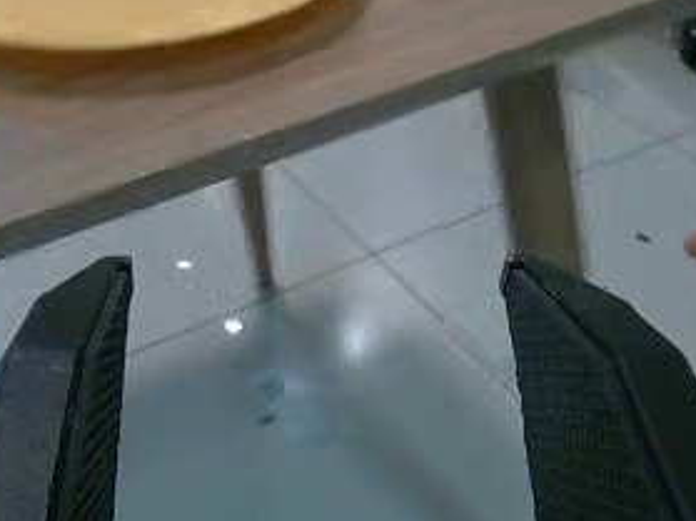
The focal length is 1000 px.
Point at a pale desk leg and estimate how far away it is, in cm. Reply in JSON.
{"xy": [522, 105], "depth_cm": 55.1}
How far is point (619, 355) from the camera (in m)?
0.083
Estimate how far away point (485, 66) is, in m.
0.356
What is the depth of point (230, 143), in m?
0.320
